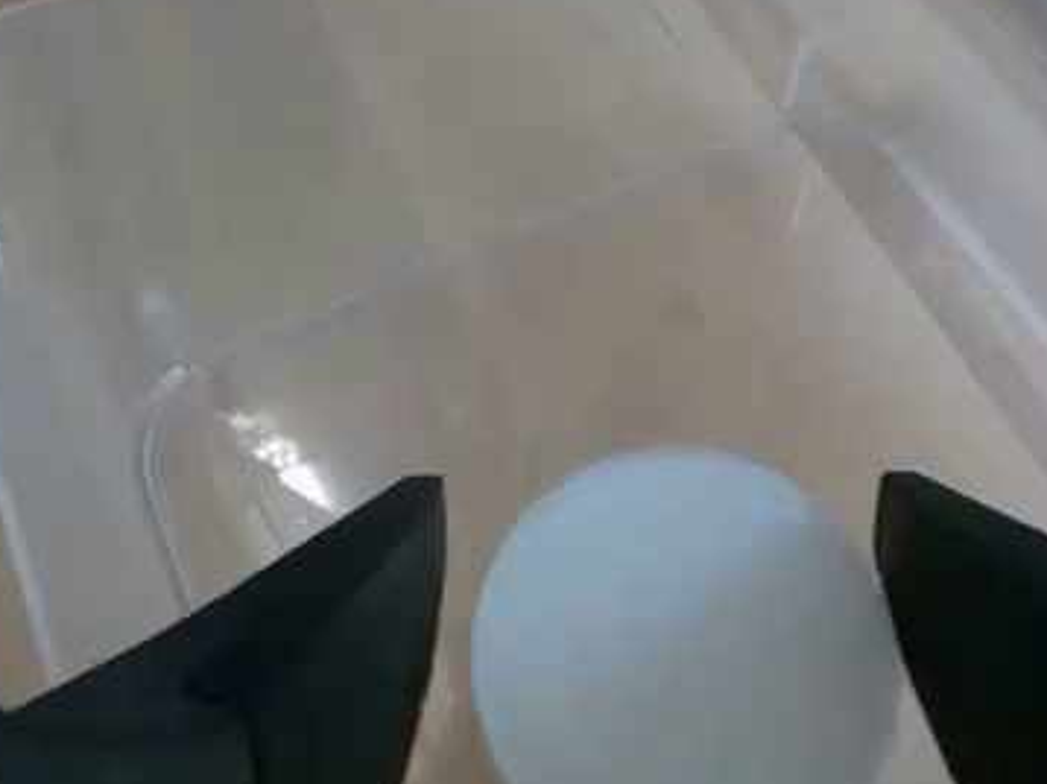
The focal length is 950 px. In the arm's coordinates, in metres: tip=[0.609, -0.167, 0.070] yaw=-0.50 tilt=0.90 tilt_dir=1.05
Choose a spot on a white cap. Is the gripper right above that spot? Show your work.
White cap: at (688, 647)
Where the gripper would land: (681, 508)
Offset right in the image ≈ -0.002 m
Offset up in the image ≈ -0.018 m
Image right, in the arm's axes = (cos(yaw), sin(yaw)) = (cos(-0.50), sin(-0.50)) = (0.878, -0.479)
Image up, in the arm's axes = (-sin(yaw), cos(yaw)) = (0.479, 0.878)
Move = offset right × image right + offset up × image up = -0.002 × (0.878, -0.479) + (-0.018) × (0.479, 0.878) = (-0.010, -0.015) m
Target = tip + move = (0.609, -0.167) + (-0.010, -0.015) = (0.599, -0.182) m
Length of the move = √((-0.010)² + (-0.015)²) = 0.018 m
Lined up (within 0.02 m)? 0.018 < 0.02, so yes
